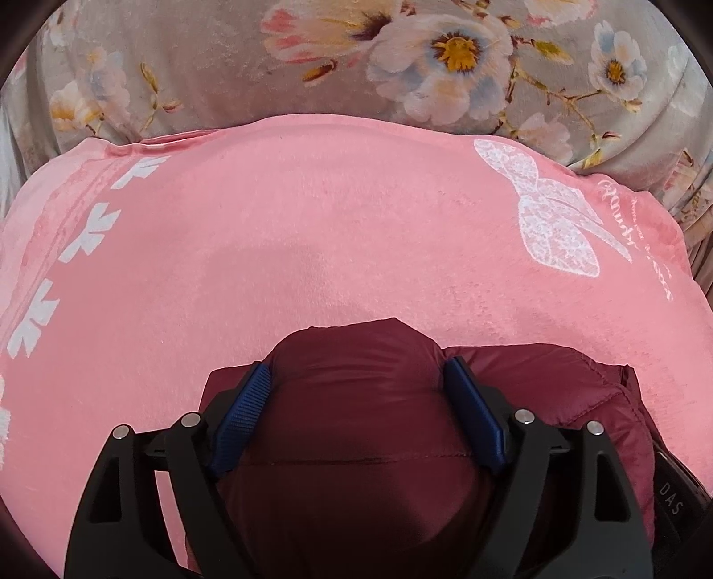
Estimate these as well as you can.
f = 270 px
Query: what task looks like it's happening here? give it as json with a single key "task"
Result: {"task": "handling a dark red padded garment on a bed-like surface"}
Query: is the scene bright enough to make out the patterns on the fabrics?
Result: yes, the lighting is even and bright enough to see the patterns clearly.
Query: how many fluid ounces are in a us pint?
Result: 16 fluid ounces
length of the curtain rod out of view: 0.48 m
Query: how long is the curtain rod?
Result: the curtain rod is 0.48 m long.
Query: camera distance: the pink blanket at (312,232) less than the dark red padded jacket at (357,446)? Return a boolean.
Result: false
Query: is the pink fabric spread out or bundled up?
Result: spread out
